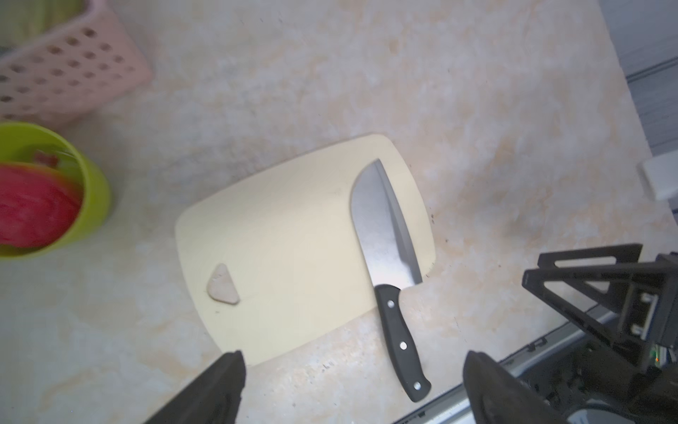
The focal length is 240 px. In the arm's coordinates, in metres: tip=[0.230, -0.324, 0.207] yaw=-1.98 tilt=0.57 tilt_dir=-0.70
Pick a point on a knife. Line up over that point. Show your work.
Knife: at (380, 224)
Where the gripper would land: (317, 278)
Error right in the image ≈ 0.076 m
Error up in the image ≈ 0.060 m
Image right, in the arm's axes = (cos(yaw), sin(yaw)) = (cos(-1.98), sin(-1.98)) = (-0.398, -0.917)
Image up, in the arm's axes = (-sin(yaw), cos(yaw)) = (0.917, -0.398)
Move = error right × image right + error up × image up = 0.076 × (-0.398, -0.917) + 0.060 × (0.917, -0.398) = (0.025, -0.094) m
Target = tip + move = (0.230, -0.324) + (0.025, -0.094) = (0.255, -0.418) m
Distance to move = √(0.025² + (-0.094)²) = 0.097 m
Already lined up (within 0.02 m)? 0.097 ≥ 0.02, so no
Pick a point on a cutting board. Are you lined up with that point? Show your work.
Cutting board: at (274, 227)
Where the gripper would land: (317, 278)
Error right in the image ≈ -0.051 m
Error up in the image ≈ 0.057 m
Image right, in the arm's axes = (cos(yaw), sin(yaw)) = (cos(-1.98), sin(-1.98)) = (-0.398, -0.917)
Image up, in the arm's axes = (-sin(yaw), cos(yaw)) = (0.917, -0.398)
Move = error right × image right + error up × image up = -0.051 × (-0.398, -0.917) + 0.057 × (0.917, -0.398) = (0.073, 0.024) m
Target = tip + move = (0.230, -0.324) + (0.073, 0.024) = (0.303, -0.300) m
Distance to move = √(0.073² + 0.024²) = 0.077 m
Lined up (within 0.02 m)? 0.077 ≥ 0.02, so no
